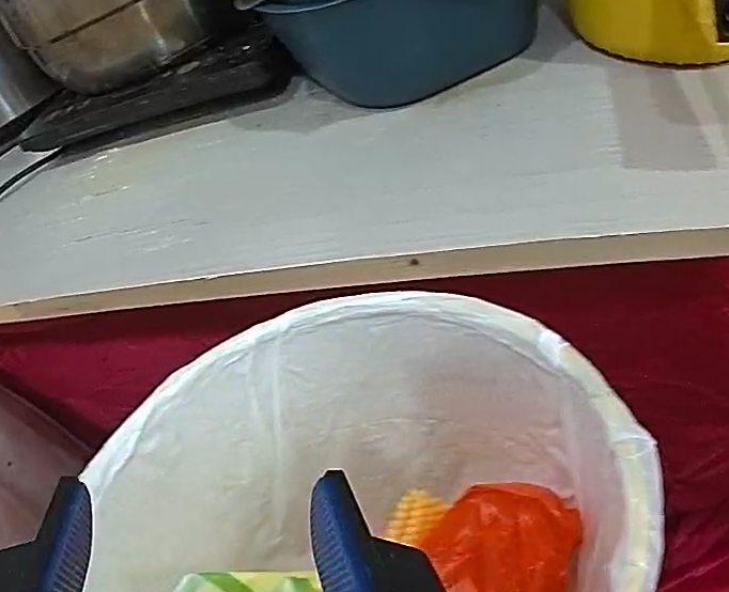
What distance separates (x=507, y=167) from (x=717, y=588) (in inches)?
20.16

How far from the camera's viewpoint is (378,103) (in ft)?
1.469

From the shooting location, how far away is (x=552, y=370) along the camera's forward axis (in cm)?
26.8

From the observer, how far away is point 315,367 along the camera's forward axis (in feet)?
1.133

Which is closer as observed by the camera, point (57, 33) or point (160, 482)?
point (160, 482)

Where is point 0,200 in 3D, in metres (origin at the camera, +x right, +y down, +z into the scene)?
(-0.360, -0.102, 0.589)

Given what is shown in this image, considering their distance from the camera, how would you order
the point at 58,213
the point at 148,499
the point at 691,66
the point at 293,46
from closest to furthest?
the point at 148,499
the point at 691,66
the point at 293,46
the point at 58,213

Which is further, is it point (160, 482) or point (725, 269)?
point (725, 269)

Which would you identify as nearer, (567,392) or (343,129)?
(567,392)

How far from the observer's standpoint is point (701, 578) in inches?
22.68

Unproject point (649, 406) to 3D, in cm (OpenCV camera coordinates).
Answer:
(23.1, 8.2, 49.0)

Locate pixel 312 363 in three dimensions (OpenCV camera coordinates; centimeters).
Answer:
(-2.7, 3.5, 34.4)

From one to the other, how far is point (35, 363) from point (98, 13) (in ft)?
1.224

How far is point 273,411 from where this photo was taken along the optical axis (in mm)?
353

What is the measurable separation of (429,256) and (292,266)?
0.073 metres

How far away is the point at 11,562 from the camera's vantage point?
0.082 m

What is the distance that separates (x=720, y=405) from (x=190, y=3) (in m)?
0.546

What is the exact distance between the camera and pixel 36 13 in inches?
19.39

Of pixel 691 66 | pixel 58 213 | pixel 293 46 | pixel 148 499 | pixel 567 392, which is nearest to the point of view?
pixel 567 392

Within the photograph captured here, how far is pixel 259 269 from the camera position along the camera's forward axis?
0.349 m

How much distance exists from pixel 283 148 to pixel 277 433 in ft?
0.667

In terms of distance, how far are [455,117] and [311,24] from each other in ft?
0.355

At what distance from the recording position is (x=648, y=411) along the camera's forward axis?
49.3 centimetres
